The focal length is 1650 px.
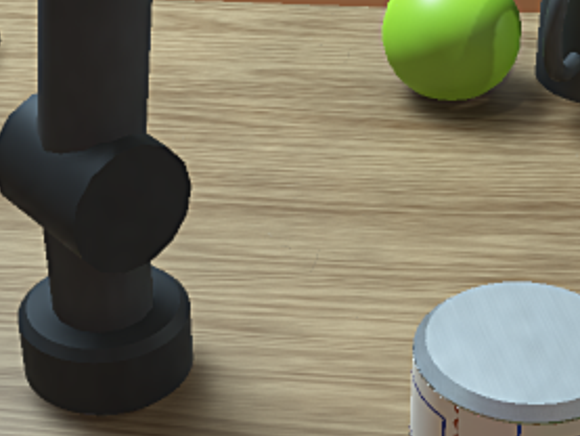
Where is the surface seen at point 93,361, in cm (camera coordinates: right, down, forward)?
(-7.9, 5.8, 66.1)

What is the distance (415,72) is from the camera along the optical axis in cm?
86.9

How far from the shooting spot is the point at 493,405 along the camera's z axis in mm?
516

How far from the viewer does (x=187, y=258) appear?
775 mm

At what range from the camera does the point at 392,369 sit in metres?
0.704

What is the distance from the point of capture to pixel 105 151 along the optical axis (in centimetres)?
62.1

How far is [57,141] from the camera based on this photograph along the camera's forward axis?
2.060 feet

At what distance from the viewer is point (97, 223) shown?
0.627 metres

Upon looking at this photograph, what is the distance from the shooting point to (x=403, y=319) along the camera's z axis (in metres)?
0.733

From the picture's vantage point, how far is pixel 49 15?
1.992 ft
